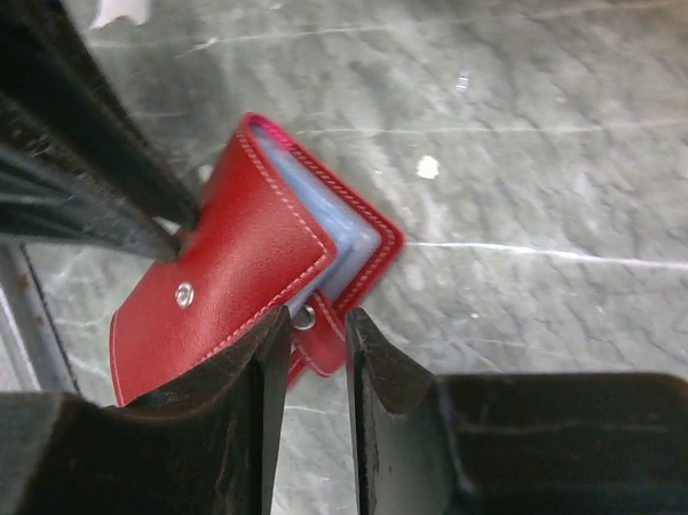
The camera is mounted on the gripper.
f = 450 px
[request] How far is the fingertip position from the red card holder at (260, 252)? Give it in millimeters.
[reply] 28 millimeters
